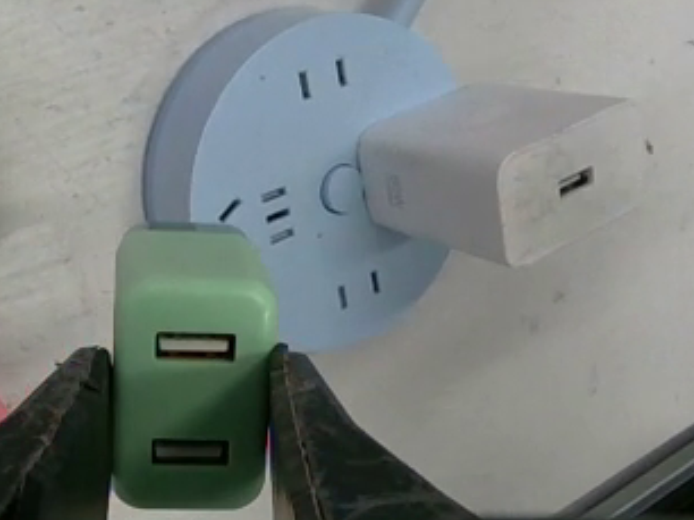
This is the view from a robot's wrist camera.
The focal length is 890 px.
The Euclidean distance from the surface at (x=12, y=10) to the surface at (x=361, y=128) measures 102 mm.
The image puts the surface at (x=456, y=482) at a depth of 371 mm.
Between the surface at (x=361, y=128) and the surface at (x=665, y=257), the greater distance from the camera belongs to the surface at (x=665, y=257).
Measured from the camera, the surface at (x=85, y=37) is 235 mm away.
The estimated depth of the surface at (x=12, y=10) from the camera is 222 mm.
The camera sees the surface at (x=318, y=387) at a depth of 124 mm.
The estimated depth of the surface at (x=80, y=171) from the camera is 243 mm.
